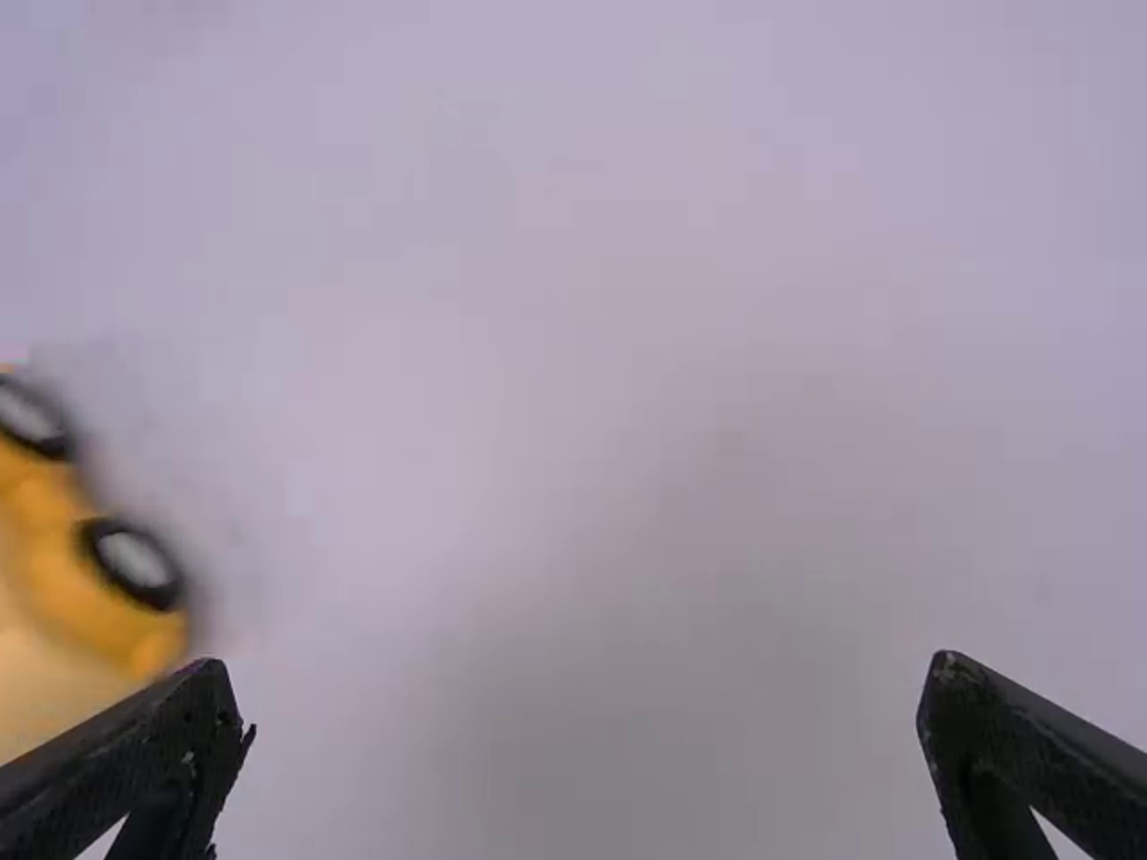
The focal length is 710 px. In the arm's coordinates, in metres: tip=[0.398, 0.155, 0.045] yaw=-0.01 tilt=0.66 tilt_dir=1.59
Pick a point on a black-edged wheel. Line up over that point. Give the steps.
Black-edged wheel: at (133, 559)
Going straight down, the gripper lands at: (589, 647)
Gap right in the picture ~ -0.103 m
Gap up in the picture ~ 0.021 m
Picture right, in the arm's axes = (cos(yaw), sin(yaw)) = (cos(-0.01), sin(-0.01)) = (1.000, -0.010)
Picture up, in the arm's axes = (-sin(yaw), cos(yaw)) = (0.010, 1.000)
Move = gap right * picture right + gap up * picture up = -0.103 * (1.000, -0.010) + 0.021 * (0.010, 1.000) = (-0.103, 0.022) m
New position = tip + move = (0.398, 0.155) + (-0.103, 0.022) = (0.295, 0.177) m
Length of the move = sqrt((-0.103)**2 + 0.022**2) = 0.105 m
Lined up to begin with (within 0.02 m)? 0.105 >= 0.02, so no
